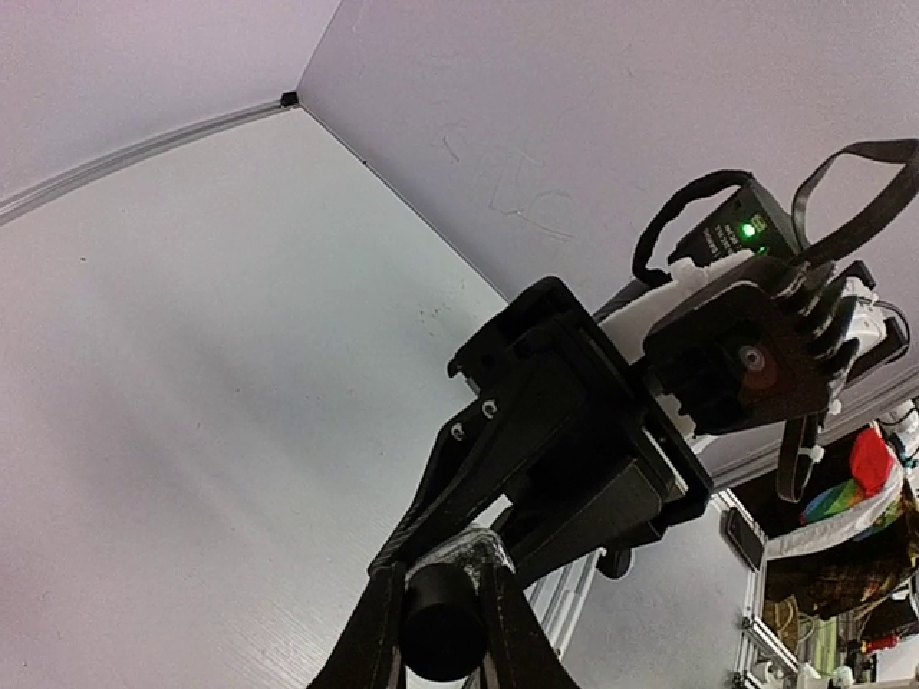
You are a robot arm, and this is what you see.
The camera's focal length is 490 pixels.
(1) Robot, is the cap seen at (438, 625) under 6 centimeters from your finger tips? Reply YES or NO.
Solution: YES
